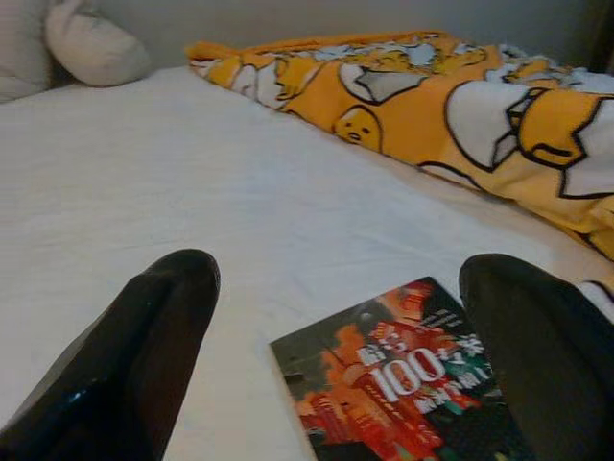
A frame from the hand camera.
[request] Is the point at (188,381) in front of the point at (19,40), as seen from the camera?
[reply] yes
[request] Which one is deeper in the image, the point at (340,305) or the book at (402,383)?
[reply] point at (340,305)
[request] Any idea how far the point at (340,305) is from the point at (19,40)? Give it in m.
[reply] 0.984
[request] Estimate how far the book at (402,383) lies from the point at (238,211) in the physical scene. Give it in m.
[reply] 0.272
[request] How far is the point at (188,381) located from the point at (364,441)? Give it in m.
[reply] 0.177
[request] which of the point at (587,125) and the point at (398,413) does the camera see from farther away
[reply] point at (587,125)
